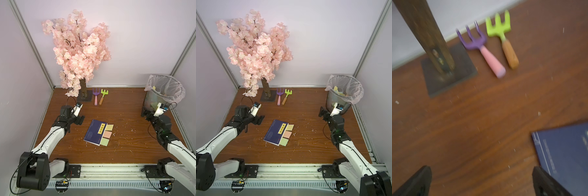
Depth-wise, along the approach, the book at (579,161) lies in front of the fingers by 6.1 centimeters.
To reach the book at (579,161), the hand has to go right.
